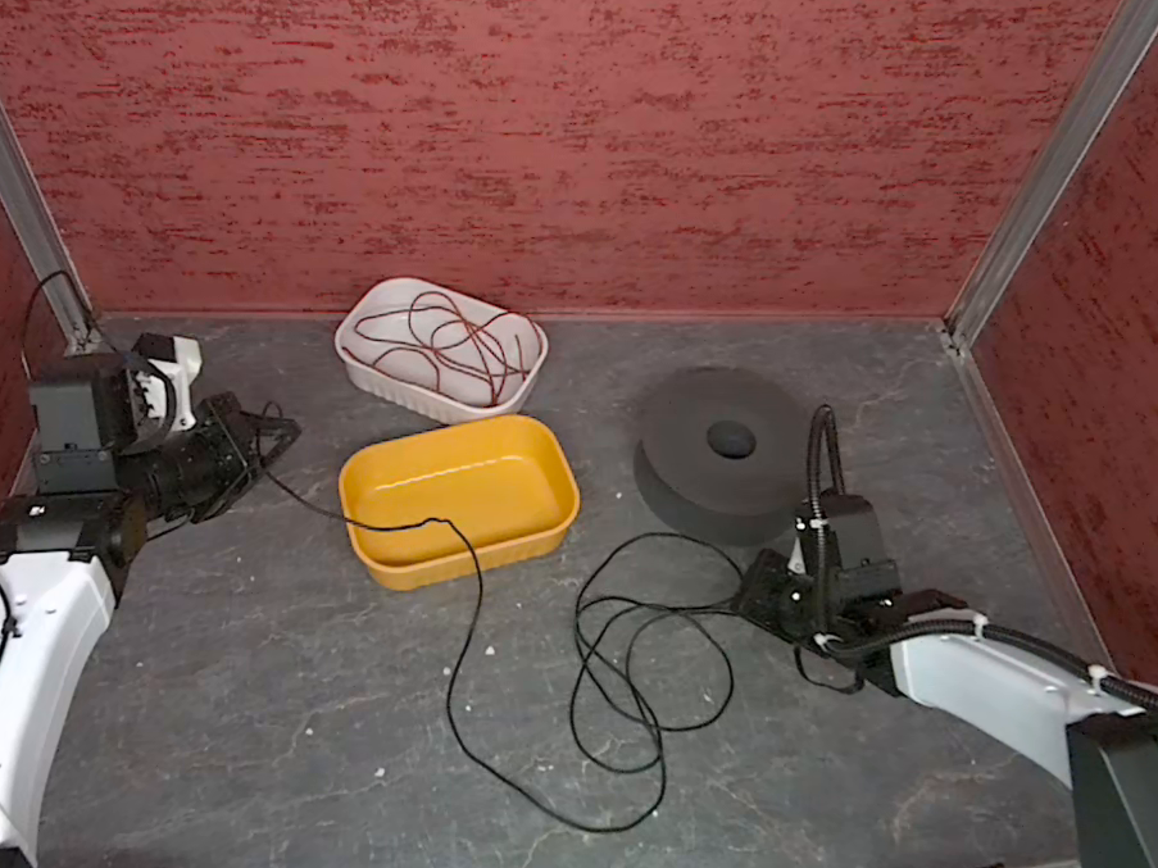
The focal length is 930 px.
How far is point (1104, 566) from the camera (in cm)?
100.5
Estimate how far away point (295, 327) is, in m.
1.236
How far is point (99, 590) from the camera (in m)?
0.551
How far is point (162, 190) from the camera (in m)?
1.121
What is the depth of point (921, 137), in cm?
105.2
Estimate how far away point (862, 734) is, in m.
0.896
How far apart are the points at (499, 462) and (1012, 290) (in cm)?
69.4
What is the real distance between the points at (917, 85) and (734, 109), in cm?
19.6
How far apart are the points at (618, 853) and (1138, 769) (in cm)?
47.7
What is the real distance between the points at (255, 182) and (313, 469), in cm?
34.9
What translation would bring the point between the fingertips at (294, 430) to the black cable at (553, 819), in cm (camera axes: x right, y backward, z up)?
22.6, -3.6, -35.2
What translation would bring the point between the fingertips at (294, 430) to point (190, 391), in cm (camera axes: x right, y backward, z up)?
-6.6, 7.5, 3.2
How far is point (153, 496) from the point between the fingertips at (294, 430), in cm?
16.1
